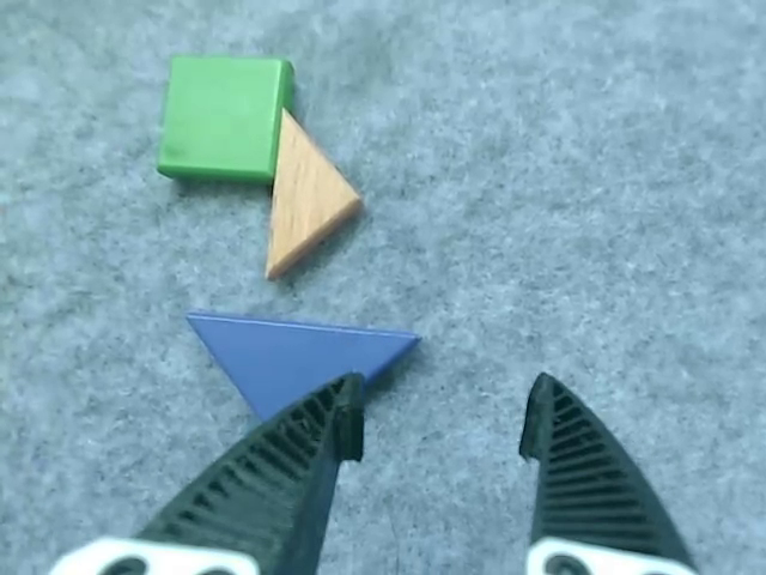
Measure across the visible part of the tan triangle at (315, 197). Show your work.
Physical size ≈ 2.5 cm
Edges: (272, 194), (361, 202)
Size in pixels = √((361 - 272)² + (202 - 194)²) = 89 px
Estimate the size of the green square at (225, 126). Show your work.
Physical size ≈ 3.5 cm
Edges: (222, 179), (229, 58)
Size in pixels = √((229 - 222)² + (179 - 58)²) = 121 px
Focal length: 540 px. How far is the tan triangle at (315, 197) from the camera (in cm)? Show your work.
Depth = focal length · physical size / size in pixels = 540 · 2.5 / 89 = 15.2 cm
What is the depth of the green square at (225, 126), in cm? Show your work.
Depth = focal length · physical size / size in pixels = 540 · 3.5 / 121 = 15.6 cm
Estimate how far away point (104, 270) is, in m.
0.17
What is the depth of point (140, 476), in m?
0.16
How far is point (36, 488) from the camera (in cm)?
16.2
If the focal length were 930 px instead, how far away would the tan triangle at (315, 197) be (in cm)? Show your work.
Depth = focal length · physical size / size in pixels = 930 · 2.5 / 89 = 26.1 cm
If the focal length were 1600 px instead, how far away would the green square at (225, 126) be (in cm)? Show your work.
Depth = focal length · physical size / size in pixels = 1600 · 3.5 / 121 = 46.3 cm
